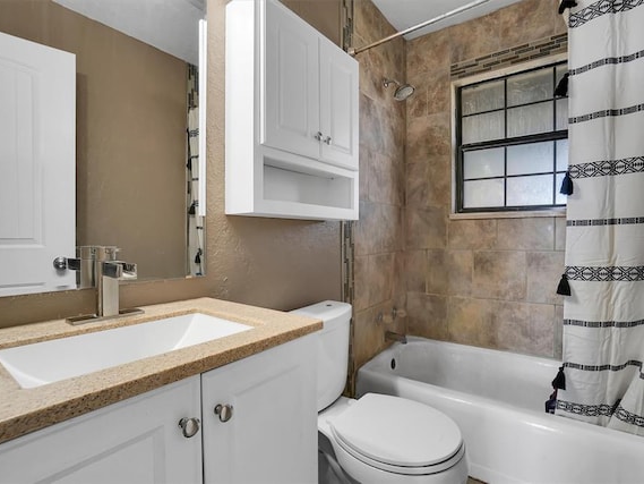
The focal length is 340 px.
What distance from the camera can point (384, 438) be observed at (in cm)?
116

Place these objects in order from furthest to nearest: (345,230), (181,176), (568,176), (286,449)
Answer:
(345,230), (568,176), (181,176), (286,449)

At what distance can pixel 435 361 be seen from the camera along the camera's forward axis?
236 centimetres

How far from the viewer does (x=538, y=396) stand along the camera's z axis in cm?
200

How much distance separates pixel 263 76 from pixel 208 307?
82cm

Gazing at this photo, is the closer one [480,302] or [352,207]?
[352,207]

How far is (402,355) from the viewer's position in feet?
7.71

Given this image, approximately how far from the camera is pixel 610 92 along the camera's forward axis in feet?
4.38

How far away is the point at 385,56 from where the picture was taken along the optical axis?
7.58ft

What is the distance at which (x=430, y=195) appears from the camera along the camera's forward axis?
248 centimetres

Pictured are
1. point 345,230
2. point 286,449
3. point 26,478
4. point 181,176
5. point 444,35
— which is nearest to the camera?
point 26,478

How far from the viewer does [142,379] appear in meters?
0.56

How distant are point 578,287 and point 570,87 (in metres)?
0.86

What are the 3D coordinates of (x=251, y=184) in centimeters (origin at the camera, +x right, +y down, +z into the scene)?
(-25, -20, 121)

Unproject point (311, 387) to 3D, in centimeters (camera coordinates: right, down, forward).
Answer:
(-3, 39, 91)

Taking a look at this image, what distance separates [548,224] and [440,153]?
852 mm

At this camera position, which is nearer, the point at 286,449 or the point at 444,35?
the point at 286,449

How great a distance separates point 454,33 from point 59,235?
2602 millimetres

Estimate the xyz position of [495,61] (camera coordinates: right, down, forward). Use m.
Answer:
(1.16, -1.21, 2.22)

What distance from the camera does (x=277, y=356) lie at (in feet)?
2.65

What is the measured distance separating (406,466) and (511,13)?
102 inches

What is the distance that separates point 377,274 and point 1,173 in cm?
186

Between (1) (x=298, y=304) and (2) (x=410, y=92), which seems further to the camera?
(2) (x=410, y=92)
